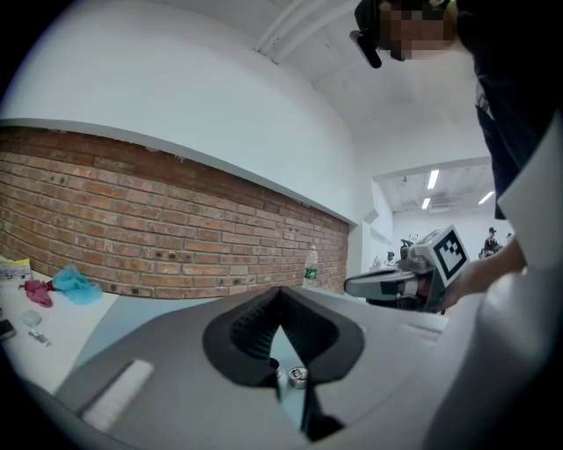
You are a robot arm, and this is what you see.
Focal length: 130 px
Depth comparison of the spot at (357, 279) and the spot at (353, 305): the farther is the spot at (357, 279).
Of the spot at (241, 282) and the spot at (391, 199), nearest the camera position is the spot at (241, 282).
Of the spot at (286, 344) and the spot at (282, 193), the one farther from the camera is the spot at (282, 193).
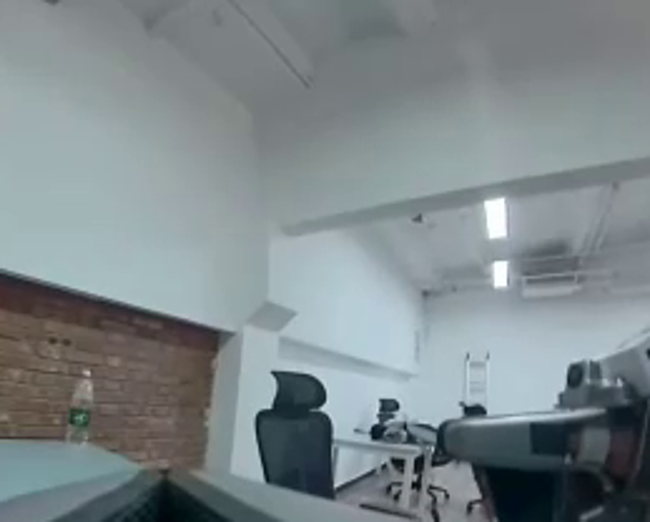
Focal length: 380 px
Depth comparison of the spot at (6, 13) and the spot at (217, 430): the farther is the spot at (217, 430).
Of the spot at (309, 247) and the spot at (465, 319), nearest the camera position is the spot at (309, 247).
Of the spot at (345, 74) and the spot at (202, 360), the one farther from the camera is the spot at (345, 74).
